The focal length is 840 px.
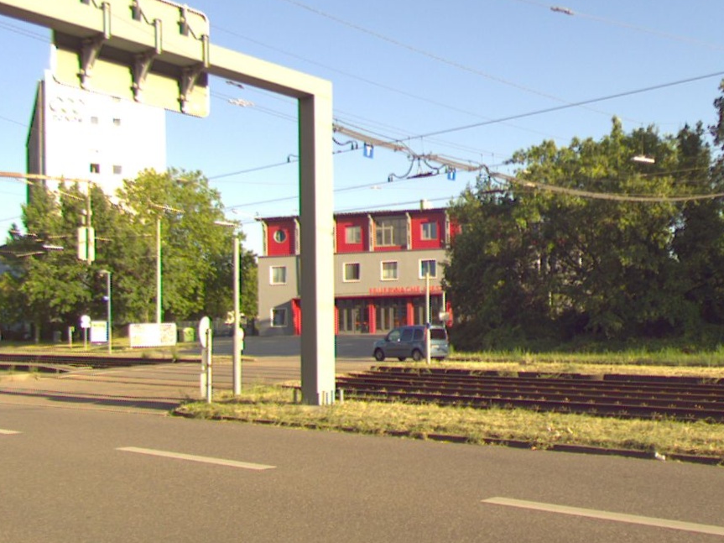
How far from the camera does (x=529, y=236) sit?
49.9 m

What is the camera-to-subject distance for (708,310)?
42528 mm

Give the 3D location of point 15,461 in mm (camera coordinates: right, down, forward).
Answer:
(-3769, 2058, 9992)

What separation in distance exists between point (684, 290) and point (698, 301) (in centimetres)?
431

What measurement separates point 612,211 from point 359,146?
83.1 ft

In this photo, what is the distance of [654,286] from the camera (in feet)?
133

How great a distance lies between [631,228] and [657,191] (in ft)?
7.11

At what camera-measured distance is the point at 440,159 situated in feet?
75.1

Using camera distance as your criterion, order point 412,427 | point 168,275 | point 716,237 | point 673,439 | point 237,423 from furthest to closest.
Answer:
point 168,275 → point 716,237 → point 237,423 → point 412,427 → point 673,439

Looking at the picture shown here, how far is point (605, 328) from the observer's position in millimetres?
44787

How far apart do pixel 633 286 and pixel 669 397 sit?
2510 cm

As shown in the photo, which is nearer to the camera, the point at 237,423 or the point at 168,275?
the point at 237,423

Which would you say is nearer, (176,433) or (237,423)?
(176,433)

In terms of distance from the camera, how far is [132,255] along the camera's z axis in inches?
3313

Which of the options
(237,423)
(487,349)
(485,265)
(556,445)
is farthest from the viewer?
(485,265)

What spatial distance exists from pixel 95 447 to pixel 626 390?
1304 cm

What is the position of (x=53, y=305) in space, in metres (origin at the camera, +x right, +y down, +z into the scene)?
(-27.36, 3.07, 81.82)

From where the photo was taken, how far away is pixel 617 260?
41430 millimetres

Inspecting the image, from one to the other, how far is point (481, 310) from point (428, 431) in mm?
34707

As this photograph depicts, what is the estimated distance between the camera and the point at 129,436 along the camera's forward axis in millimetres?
12438

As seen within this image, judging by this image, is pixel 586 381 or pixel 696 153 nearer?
pixel 586 381

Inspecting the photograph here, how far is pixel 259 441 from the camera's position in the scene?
11736mm

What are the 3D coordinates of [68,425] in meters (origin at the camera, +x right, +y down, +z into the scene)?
(-4.67, 2.46, 14.51)
